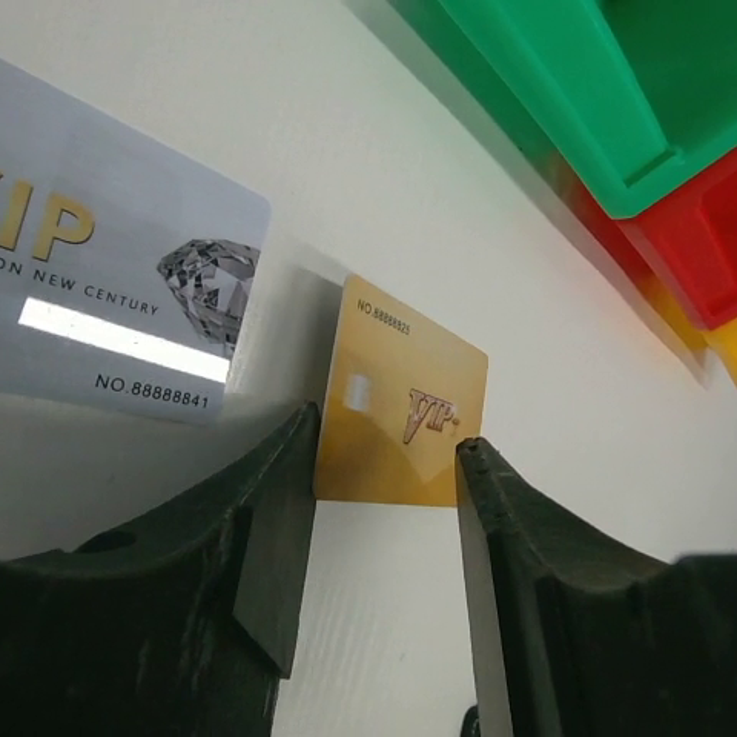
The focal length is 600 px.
my fingertips and the tan-gold credit card: how far apart?

Around 19 millimeters, I'd say.

